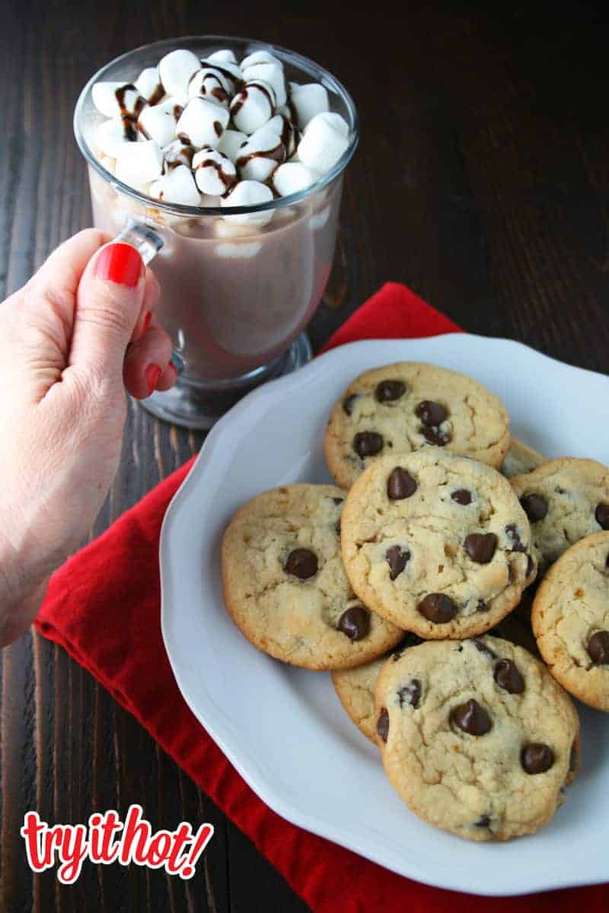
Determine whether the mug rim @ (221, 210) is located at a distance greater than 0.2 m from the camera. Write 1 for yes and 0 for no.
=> 1
